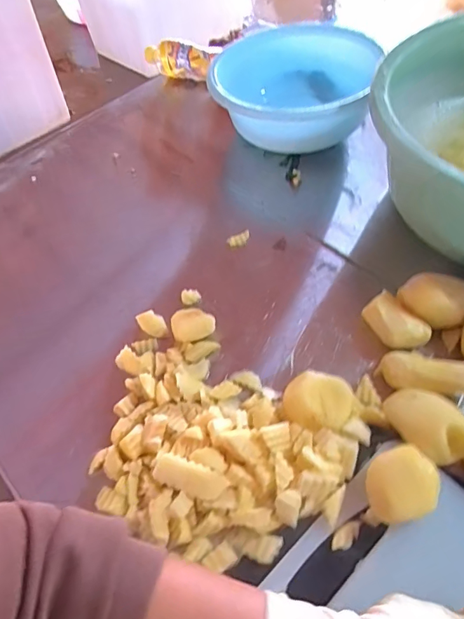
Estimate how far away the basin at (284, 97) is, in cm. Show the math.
Endpoints: (206, 79), (373, 79)
Real size ≈ 26.7 cm
Apparent size = 373 - 206 = 167 px
Focal length ≈ 450 px
Distance from the camera = focal length * real size / apparent size = 450 * 26.7 / 167 = 71.9 cm
